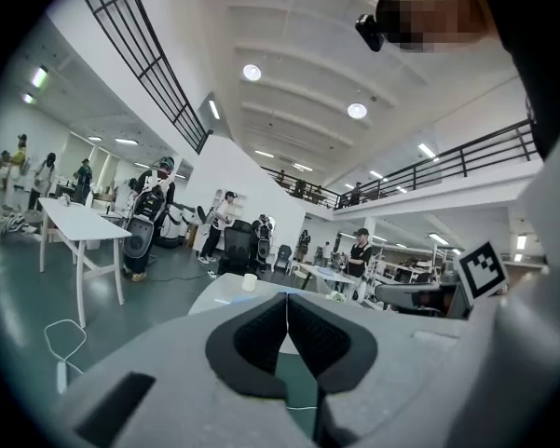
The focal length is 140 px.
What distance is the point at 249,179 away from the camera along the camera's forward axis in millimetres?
4241

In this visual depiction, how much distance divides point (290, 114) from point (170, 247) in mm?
6668

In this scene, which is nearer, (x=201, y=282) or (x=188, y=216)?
(x=201, y=282)

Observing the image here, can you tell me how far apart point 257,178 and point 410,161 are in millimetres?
6211

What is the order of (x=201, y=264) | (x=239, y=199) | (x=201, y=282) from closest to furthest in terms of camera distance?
1. (x=201, y=282)
2. (x=201, y=264)
3. (x=239, y=199)

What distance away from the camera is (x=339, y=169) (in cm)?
696.3

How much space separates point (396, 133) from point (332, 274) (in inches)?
198.25

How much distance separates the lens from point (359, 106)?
2820mm

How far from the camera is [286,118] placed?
5.32m

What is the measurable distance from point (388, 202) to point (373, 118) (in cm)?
391.9

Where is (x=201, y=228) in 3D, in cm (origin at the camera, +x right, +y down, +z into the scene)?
(-212.3, 12.5, 355.4)

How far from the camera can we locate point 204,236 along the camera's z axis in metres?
3.56

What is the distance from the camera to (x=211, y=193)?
156.20 inches

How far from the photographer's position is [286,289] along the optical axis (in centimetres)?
103.3

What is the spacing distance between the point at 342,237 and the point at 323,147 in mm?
4798

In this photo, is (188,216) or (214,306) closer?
(214,306)

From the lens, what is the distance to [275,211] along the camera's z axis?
4.40m

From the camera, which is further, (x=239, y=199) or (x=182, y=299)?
(x=239, y=199)

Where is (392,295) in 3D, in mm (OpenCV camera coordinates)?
(153, 99, 147)

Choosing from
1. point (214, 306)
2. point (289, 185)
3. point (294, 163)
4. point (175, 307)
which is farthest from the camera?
point (294, 163)

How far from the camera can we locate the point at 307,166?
8638 millimetres

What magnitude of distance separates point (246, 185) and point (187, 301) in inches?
137.43

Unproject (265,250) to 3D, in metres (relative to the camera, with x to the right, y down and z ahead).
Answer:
(-0.362, 0.631, 3.351)
